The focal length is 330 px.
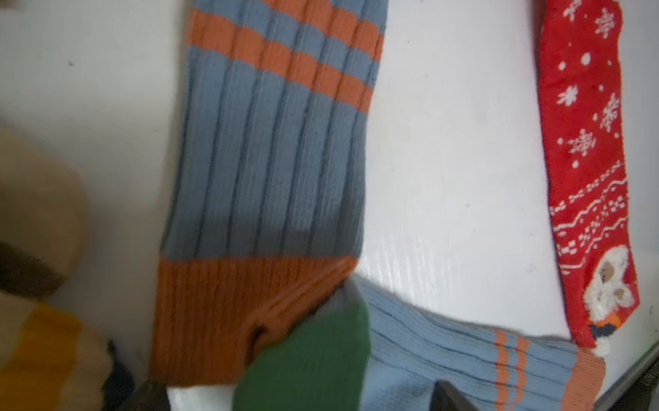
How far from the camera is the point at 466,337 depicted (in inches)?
7.15

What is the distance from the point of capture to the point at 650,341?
32.2cm

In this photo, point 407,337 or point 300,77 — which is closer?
point 300,77

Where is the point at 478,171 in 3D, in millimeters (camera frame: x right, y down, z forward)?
(76, -16, 178)

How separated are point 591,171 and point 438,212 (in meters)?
0.13

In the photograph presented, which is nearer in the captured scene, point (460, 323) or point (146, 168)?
point (146, 168)

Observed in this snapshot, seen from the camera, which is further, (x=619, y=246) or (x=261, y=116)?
(x=619, y=246)

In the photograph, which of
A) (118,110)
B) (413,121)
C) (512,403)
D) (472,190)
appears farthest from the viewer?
(512,403)

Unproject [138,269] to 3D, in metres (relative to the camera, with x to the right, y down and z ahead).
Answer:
(-0.062, 0.019, 0.099)

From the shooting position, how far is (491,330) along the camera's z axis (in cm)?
19.7

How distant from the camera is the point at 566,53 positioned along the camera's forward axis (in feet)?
0.64

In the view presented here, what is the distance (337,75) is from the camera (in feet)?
0.40

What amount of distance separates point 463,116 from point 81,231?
0.17m

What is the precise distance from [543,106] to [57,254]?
23.7 cm

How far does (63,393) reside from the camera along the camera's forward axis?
6.8cm

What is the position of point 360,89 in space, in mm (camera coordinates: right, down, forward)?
(11, -42, 129)

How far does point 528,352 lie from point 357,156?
6.77 inches

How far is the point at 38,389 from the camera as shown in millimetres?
64

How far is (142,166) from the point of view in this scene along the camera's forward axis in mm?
97

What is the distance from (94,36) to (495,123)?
18.1 cm

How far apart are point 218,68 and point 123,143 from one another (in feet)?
0.12

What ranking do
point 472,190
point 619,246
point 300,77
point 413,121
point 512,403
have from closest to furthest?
1. point 300,77
2. point 413,121
3. point 472,190
4. point 512,403
5. point 619,246

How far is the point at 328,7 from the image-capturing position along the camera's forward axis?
0.387ft
